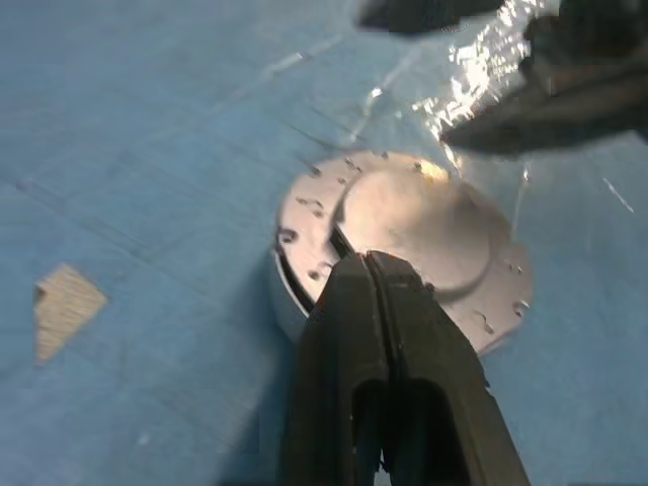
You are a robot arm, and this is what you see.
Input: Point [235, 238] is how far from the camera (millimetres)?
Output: 174 mm
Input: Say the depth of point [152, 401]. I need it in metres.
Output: 0.129 m
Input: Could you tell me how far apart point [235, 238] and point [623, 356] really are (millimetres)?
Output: 185 mm
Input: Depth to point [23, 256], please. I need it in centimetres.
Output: 15.0 cm
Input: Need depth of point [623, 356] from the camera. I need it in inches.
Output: 7.1 in
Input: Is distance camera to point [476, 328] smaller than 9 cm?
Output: no
